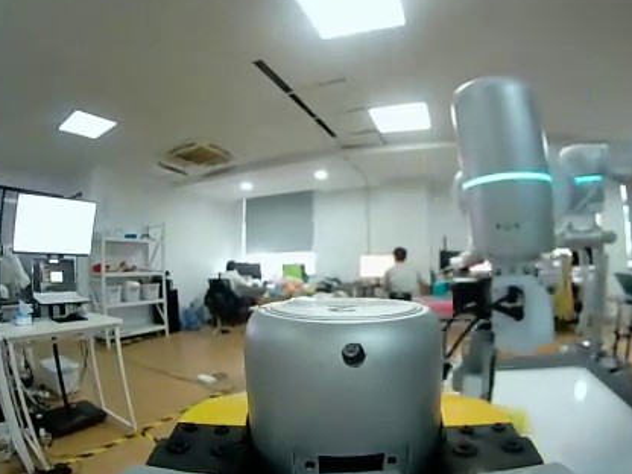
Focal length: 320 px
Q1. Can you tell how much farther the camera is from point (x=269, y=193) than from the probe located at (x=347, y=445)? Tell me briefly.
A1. by 584 centimeters

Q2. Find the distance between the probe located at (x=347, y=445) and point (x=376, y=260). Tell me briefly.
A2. They're about 512 centimeters apart.

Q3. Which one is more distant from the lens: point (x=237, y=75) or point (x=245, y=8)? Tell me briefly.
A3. Point (x=237, y=75).

